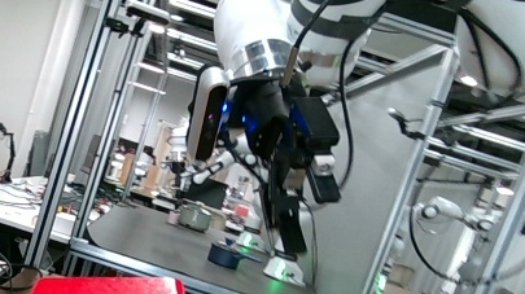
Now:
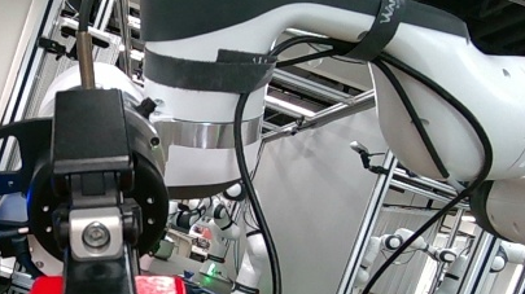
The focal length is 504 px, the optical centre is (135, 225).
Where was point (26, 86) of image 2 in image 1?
[94, 62]
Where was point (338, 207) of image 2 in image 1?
[375, 174]
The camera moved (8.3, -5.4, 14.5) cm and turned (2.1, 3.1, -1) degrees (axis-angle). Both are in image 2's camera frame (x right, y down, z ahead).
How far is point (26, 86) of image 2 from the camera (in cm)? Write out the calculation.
Same point in image 1: (94, 62)
Lens distortion: small
Without the rotation = (94, 62) rotated by (-2.1, -3.1, 1) degrees = (70, 80)
Disparity in x = 70 - 26 = 44 px
Pixels from centre = 70 - 135 = -65 px
Depth = (focal length * move right - pixels from centre * move ahead) / disparity = (504 * 8.3 - (-65) * 14.5) / 44 = (4183.2 - (-942.5)) / 44 = 5125.7 / 44 = 116.5 cm
